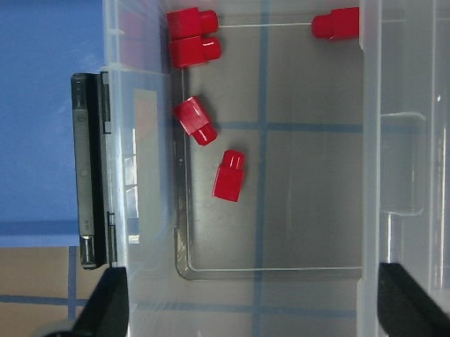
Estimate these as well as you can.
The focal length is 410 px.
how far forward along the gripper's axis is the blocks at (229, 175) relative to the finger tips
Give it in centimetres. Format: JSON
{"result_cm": 30.8}

